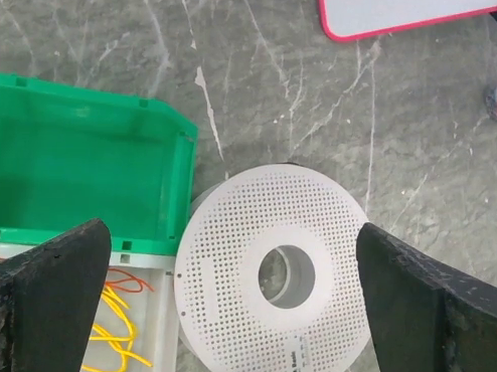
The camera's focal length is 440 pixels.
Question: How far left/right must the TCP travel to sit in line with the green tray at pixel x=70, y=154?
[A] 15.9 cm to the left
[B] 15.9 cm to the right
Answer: A

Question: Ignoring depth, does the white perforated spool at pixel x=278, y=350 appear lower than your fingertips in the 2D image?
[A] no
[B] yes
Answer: B

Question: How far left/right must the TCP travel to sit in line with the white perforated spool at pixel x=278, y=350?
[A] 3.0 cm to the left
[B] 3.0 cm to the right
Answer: B

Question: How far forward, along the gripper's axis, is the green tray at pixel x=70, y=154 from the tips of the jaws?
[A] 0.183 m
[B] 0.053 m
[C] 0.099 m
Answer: A

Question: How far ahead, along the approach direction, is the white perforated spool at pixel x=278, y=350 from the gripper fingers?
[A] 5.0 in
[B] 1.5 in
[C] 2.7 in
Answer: B

